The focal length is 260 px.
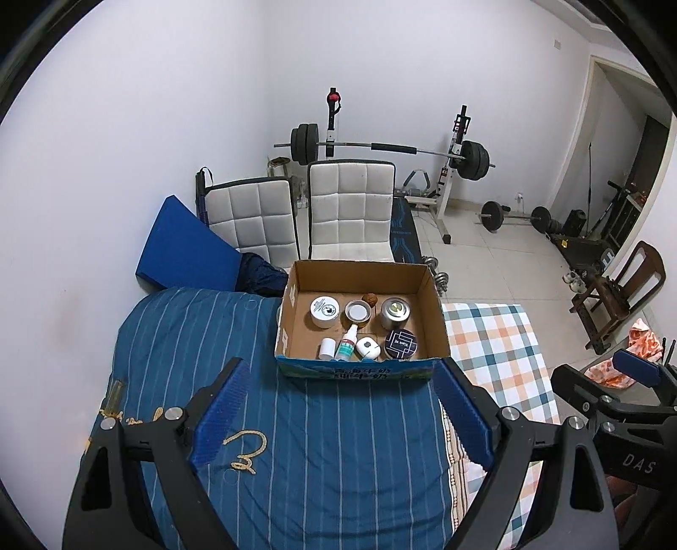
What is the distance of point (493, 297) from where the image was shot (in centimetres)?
167.8

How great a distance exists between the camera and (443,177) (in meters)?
1.98

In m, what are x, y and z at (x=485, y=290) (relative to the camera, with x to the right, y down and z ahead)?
(1.079, 0.032, 1.718)

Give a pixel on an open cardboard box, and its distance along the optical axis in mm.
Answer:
(436, 313), 548 mm

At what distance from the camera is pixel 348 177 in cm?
108.4

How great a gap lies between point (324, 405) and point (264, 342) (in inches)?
8.28

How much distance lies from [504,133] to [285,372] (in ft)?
8.29

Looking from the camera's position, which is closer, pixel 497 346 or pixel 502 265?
pixel 497 346

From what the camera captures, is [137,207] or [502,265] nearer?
[137,207]

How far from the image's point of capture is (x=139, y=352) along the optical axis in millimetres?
488

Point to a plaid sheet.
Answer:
(495, 351)

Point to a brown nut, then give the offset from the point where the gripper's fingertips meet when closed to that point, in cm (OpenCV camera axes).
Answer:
[369, 299], offset (7.3, 0.1, 52.2)

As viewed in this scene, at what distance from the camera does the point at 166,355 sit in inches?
20.11

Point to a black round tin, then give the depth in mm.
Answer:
(400, 344), 560 mm

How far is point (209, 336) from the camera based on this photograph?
1.876 ft

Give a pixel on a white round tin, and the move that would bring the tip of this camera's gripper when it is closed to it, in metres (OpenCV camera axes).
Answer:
(324, 311), offset (-0.036, 0.023, 0.460)

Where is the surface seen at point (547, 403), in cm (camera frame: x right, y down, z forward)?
(56.2, 32.1, 47.9)

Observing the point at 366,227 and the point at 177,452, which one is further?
the point at 366,227

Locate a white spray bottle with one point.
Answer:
[347,344]

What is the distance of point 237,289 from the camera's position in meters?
0.98

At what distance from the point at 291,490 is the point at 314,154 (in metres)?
1.82

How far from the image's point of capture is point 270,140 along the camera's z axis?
1786 millimetres

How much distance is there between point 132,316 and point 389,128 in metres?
2.06
